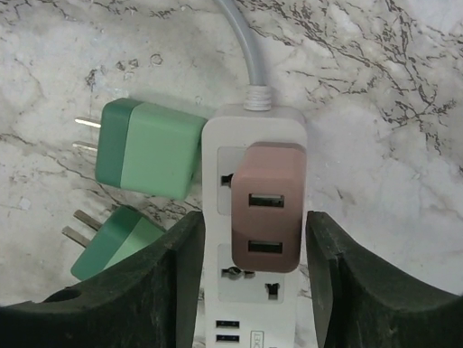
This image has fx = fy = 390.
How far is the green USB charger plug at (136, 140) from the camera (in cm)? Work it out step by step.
Real size ≈ 4.2 cm
Edge pixels: (127, 188), (144, 103)
Size in pixels = √((144 - 127)² + (188 - 103)²) = 87 px
Distance from the camera = focal length × real size / size in pixels = 390 × 4.2 / 87 = 18.8 cm
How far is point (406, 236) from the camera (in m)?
0.225
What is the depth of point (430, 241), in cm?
22.6
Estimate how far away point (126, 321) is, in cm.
6.7
